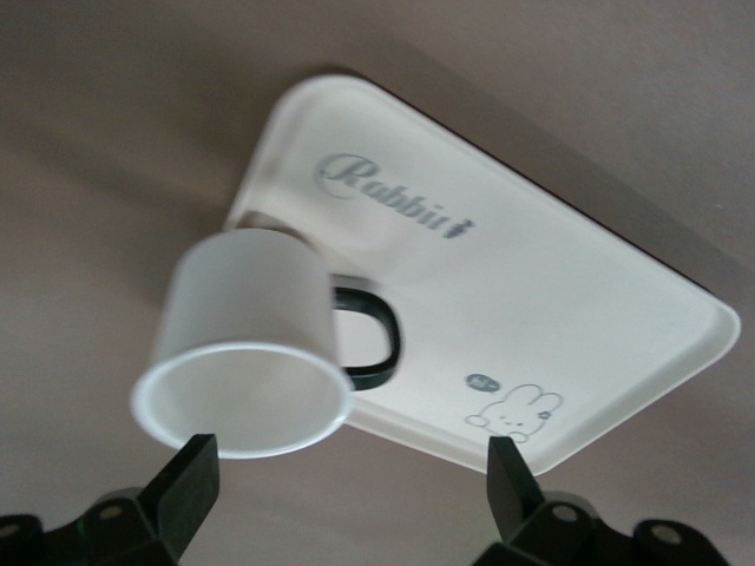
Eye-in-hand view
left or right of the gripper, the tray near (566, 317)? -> right
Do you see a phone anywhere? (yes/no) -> No
